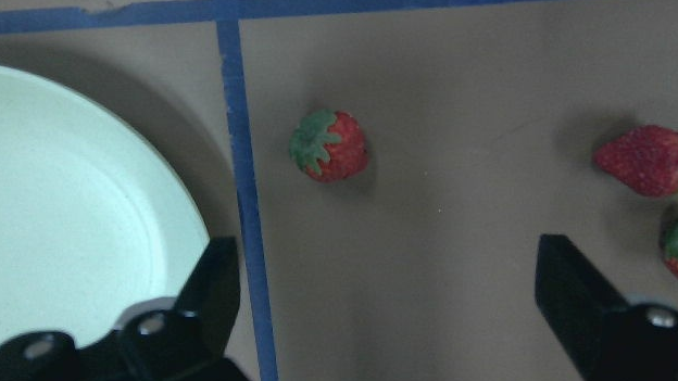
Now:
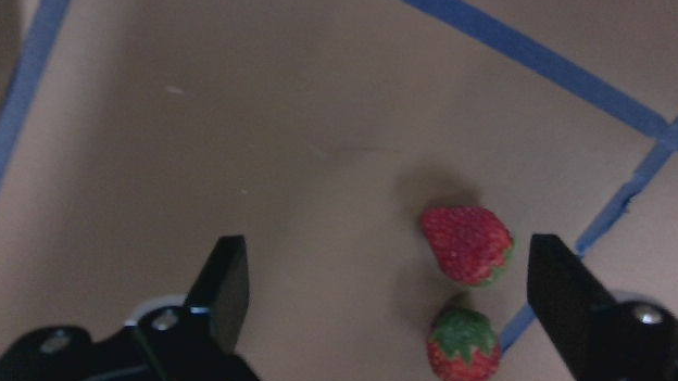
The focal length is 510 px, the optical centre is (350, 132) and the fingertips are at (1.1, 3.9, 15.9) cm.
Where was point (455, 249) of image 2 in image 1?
[641, 170]
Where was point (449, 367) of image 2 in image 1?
out of view
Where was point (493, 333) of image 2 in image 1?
out of view
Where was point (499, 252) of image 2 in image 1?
out of view
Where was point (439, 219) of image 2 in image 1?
[611, 153]
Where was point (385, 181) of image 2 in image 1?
[546, 147]
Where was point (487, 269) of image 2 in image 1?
out of view
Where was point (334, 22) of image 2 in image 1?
[436, 50]
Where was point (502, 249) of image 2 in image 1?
out of view
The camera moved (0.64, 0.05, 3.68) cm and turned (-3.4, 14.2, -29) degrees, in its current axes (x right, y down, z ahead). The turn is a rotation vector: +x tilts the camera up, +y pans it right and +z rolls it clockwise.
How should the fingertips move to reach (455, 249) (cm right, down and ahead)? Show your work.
Match in image 1: (641, 170)
Lens distortion: small
Corrected for the turn = (641, 170) rotated by (3.4, -14.2, 29) degrees = (454, 232)
Disparity in y = 232 - 249 = -17 px
Pixels from centre = 232 - 132 = 100 px
Depth = (focal length · move down - pixels from centre · move ahead) / disparity = (510 · 0.05 - 100 · 3.68) / (-17) = (25.5 - 368) / (-17) = -342.5 / (-17) = 20.1 cm
Right of the camera = (x - centre x) · depth / focal length = (455 - 350) · 20.1 / 510 = 4.1 cm
Down from the camera = (y - centre y) · depth / focal length = (249 - 132) · 20.1 / 510 = 4.6 cm
From the fingertips = (right, down, depth) - fingertips = (4.1, 4.6, 20.1) - (1.1, 3.9, 15.9) = (3.0, 0.7, 4.2) cm
Between the fingers? no
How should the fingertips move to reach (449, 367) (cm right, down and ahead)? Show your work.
Match in image 1: out of view, so can't triangulate
Depth by eye ≈ 21.5 cm
Right of the camera = (x - centre x) · depth / focal length = (449 - 350) · 21.5 / 510 = 4.2 cm
Down from the camera = (y - centre y) · depth / focal length = (367 - 132) · 21.5 / 510 = 9.9 cm
From the fingertips = (right, down, depth) - fingertips = (4.2, 9.9, 21.5) - (1.1, 3.9, 15.9) = (3.1, 6.0, 5.6) cm
Between the fingers? no
